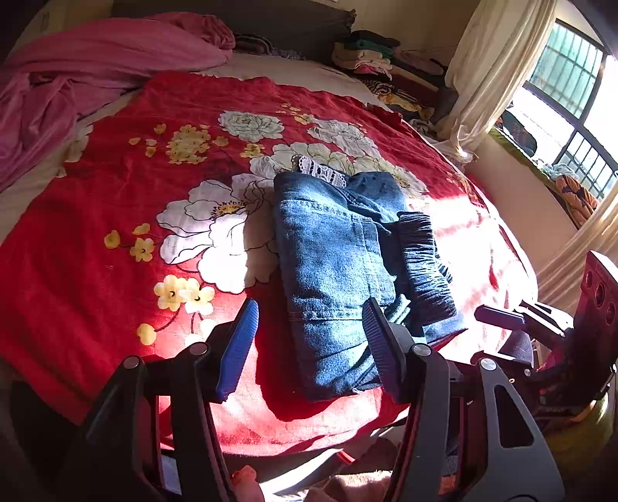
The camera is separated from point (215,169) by 253 millimetres.
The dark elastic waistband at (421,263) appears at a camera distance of 184 millimetres.
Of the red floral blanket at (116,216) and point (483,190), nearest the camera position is the red floral blanket at (116,216).
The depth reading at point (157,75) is 417 millimetres.
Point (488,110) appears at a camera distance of 1138 millimetres.
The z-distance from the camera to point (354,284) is 166 millimetres.
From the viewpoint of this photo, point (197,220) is 196 millimetres away.
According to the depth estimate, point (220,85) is 476 millimetres from the camera.
